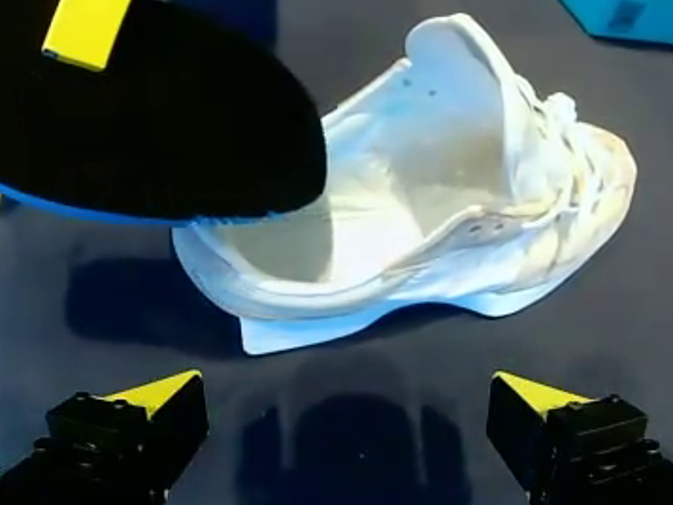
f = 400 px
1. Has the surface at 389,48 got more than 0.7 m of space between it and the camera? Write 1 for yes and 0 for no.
0
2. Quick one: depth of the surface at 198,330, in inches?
It's 9.5 in away.
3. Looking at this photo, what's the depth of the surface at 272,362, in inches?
9.1 in.
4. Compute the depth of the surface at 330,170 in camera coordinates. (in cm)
Around 20.4 cm.
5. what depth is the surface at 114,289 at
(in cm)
Roughly 25.2 cm.
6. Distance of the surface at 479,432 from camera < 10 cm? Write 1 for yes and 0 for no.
0
